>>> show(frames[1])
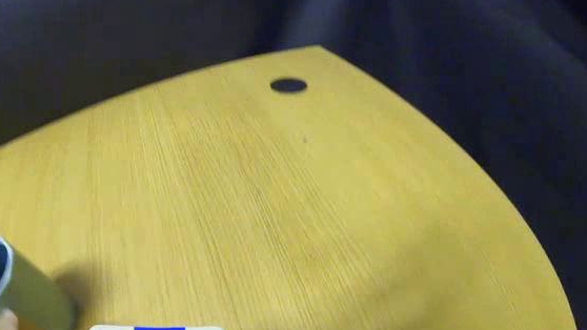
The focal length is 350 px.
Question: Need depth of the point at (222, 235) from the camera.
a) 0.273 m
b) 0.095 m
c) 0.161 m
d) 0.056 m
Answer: a

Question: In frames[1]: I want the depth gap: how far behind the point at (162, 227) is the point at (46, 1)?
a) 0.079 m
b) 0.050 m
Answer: a

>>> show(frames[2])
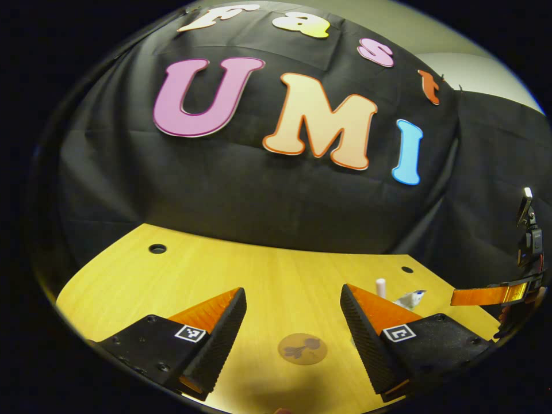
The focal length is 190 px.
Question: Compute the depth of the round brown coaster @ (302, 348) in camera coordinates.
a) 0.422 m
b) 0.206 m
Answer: b

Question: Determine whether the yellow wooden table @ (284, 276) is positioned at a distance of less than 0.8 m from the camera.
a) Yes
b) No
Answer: a

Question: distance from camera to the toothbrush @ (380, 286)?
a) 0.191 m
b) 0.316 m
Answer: a

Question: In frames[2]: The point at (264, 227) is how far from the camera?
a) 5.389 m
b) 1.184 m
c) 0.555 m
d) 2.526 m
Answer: c

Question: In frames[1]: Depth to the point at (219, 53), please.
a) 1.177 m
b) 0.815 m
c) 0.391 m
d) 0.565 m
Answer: d

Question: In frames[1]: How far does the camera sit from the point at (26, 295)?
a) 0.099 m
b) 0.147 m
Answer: b

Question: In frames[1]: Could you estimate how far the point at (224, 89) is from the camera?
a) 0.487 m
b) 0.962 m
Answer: a

